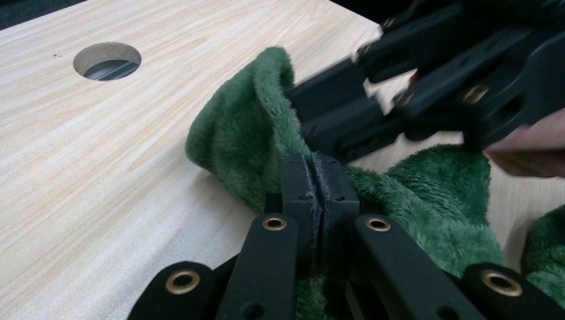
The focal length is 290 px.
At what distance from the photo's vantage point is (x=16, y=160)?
0.175m

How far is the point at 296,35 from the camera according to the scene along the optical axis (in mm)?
301

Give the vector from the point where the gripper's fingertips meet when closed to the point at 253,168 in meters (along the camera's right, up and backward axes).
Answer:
(-0.025, 0.003, -0.040)

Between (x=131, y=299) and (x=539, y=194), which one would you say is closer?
(x=131, y=299)

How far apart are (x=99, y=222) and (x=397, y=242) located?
16.3 cm

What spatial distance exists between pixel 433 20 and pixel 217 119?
11.3 centimetres

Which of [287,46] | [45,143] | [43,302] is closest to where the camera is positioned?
[43,302]

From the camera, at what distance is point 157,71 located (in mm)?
239

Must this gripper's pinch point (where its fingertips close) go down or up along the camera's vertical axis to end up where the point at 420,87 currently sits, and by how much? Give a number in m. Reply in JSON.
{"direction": "up", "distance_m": 0.034}

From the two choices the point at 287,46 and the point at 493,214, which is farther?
the point at 287,46

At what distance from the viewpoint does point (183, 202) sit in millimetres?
177

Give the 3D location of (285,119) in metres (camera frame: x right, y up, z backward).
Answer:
(0.001, 0.016, -0.116)

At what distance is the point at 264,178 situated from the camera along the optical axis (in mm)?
148

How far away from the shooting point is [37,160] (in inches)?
6.98

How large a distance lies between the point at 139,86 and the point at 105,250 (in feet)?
0.425

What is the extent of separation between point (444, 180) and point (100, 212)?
0.591 feet

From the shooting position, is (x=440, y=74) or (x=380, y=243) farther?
(x=440, y=74)

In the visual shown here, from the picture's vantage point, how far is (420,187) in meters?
0.118

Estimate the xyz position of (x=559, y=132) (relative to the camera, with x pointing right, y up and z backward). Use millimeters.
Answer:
(108, 11, -113)

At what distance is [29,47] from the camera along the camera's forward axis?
23.1cm

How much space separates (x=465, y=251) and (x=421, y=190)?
0.028 m

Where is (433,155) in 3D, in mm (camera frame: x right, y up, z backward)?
(69, 2, -131)

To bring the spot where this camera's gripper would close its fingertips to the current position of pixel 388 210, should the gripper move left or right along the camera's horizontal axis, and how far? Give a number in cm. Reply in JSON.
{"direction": "right", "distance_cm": 2.4}

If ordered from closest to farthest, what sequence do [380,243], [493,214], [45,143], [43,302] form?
[380,243] < [43,302] < [45,143] < [493,214]

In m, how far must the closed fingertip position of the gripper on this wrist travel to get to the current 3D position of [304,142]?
0.016

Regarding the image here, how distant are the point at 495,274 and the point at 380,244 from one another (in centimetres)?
2.3

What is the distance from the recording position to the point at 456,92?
10.3 centimetres
